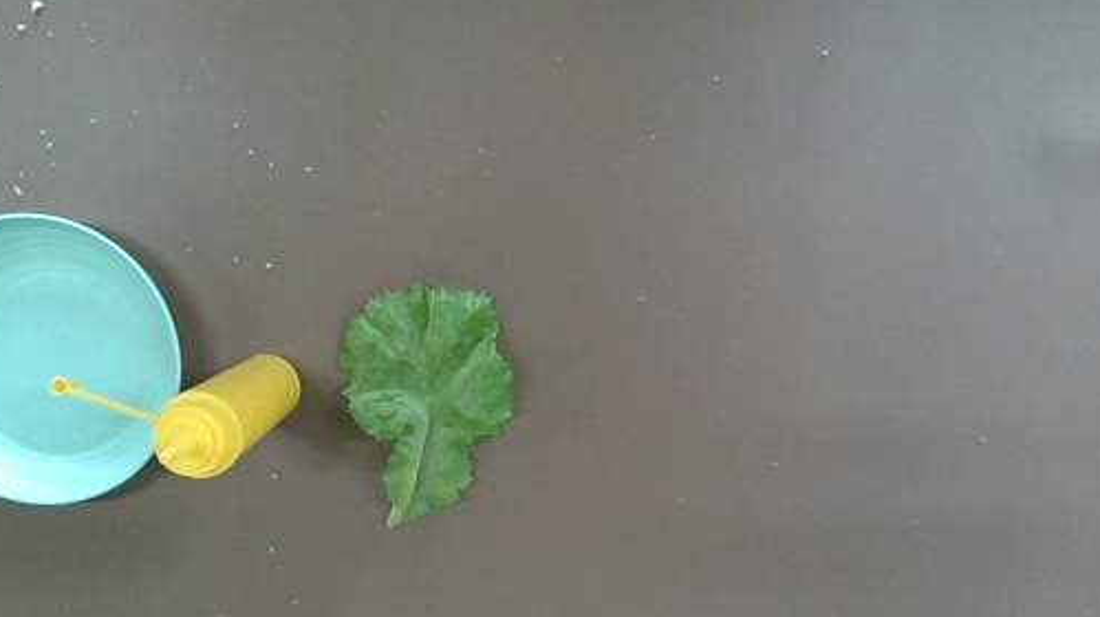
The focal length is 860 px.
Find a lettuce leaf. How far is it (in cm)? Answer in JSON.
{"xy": [426, 395], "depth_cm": 57.7}
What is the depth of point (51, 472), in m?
0.59
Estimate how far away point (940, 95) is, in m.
0.56
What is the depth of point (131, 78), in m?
0.57
